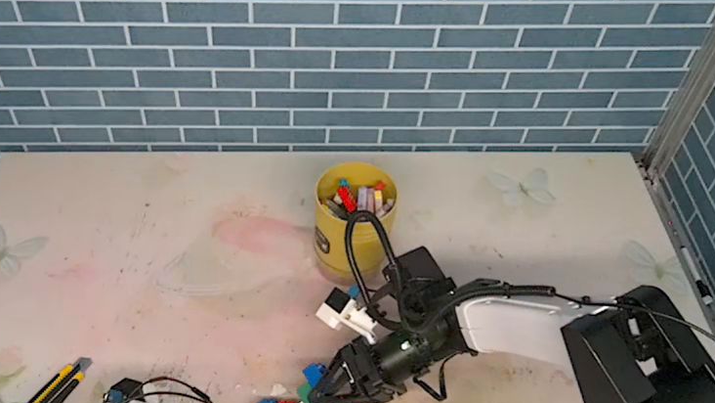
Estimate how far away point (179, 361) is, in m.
0.991
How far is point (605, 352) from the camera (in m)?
0.552
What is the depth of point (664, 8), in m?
1.053
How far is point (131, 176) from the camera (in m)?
1.221
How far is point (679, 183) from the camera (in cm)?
122.1
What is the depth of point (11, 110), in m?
1.196
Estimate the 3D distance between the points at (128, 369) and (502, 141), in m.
0.732
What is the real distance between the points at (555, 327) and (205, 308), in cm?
55.5
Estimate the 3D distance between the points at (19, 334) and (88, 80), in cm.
40.8
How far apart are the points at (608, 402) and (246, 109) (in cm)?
78.4
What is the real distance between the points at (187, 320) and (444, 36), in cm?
56.7
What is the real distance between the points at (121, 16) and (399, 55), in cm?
42.1
